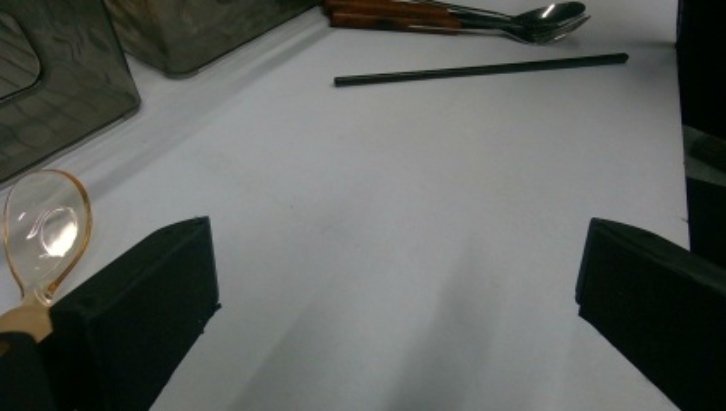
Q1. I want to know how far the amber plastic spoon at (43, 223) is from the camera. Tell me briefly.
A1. Along the camera's viewing axis, the amber plastic spoon at (43, 223) is 5.5 inches out.

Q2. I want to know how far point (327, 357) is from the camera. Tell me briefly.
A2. Along the camera's viewing axis, point (327, 357) is 4.9 inches out.

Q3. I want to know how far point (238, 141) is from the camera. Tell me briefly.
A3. Along the camera's viewing axis, point (238, 141) is 7.2 inches out.

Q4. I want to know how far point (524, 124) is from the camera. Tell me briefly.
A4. Along the camera's viewing axis, point (524, 124) is 8.8 inches out.

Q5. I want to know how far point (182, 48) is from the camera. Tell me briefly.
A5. Along the camera's viewing axis, point (182, 48) is 7.7 inches out.

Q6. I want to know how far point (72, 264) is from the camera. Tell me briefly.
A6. Along the camera's viewing axis, point (72, 264) is 5.2 inches out.

